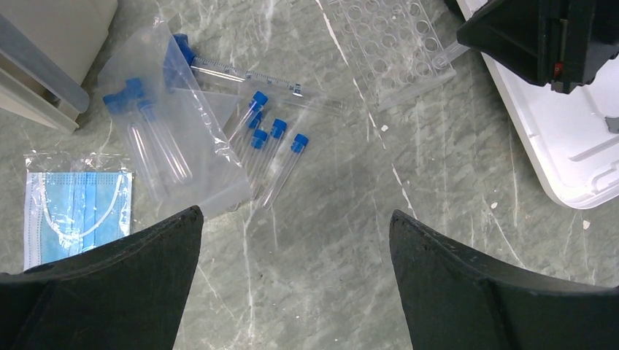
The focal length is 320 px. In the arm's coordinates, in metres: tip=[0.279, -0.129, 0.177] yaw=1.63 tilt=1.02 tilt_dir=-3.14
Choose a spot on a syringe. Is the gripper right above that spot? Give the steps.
Syringe: pixel (241, 73)
Where the gripper would land: (287, 215)
Offset right in the image ≈ -0.051 m
Offset up in the image ≈ 0.142 m
Image right, in the arm's axes = (cos(yaw), sin(yaw)) = (cos(1.63), sin(1.63)) = (-0.059, 0.998)
Image up, in the arm's axes = (-sin(yaw), cos(yaw)) = (-0.998, -0.059)
Move = offset right × image right + offset up × image up = -0.051 × (-0.059, 0.998) + 0.142 × (-0.998, -0.059) = (-0.139, -0.059) m
Goal = tip + move = (0.279, -0.129) + (-0.139, -0.059) = (0.140, -0.188) m
Distance to move = √((-0.139)² + (-0.059)²) = 0.151 m
Lined up (within 0.02 m)? 0.151 ≥ 0.02, so no
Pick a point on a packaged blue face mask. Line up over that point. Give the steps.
Packaged blue face mask: pixel (77, 208)
Where the gripper would land: (287, 215)
Offset right in the image ≈ -0.199 m
Offset up in the image ≈ 0.004 m
Image right, in the arm's axes = (cos(yaw), sin(yaw)) = (cos(1.63), sin(1.63)) = (-0.059, 0.998)
Image up, in the arm's axes = (-sin(yaw), cos(yaw)) = (-0.998, -0.059)
Move = offset right × image right + offset up × image up = -0.199 × (-0.059, 0.998) + 0.004 × (-0.998, -0.059) = (0.008, -0.199) m
Goal = tip + move = (0.279, -0.129) + (0.008, -0.199) = (0.287, -0.328) m
Distance to move = √(0.008² + (-0.199)²) = 0.199 m
Already lined up (within 0.02 m)? 0.199 ≥ 0.02, so no
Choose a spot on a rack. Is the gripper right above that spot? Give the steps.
Rack: pixel (387, 44)
Where the gripper would land: (287, 215)
Offset right in the image ≈ 0.102 m
Offset up in the image ≈ 0.182 m
Image right, in the arm's axes = (cos(yaw), sin(yaw)) = (cos(1.63), sin(1.63)) = (-0.059, 0.998)
Image up, in the arm's axes = (-sin(yaw), cos(yaw)) = (-0.998, -0.059)
Move = offset right × image right + offset up × image up = 0.102 × (-0.059, 0.998) + 0.182 × (-0.998, -0.059) = (-0.188, 0.091) m
Goal = tip + move = (0.279, -0.129) + (-0.188, 0.091) = (0.091, -0.038) m
Distance to move = √((-0.188)² + 0.091²) = 0.209 m
Lined up (within 0.02 m)? 0.209 ≥ 0.02, so no
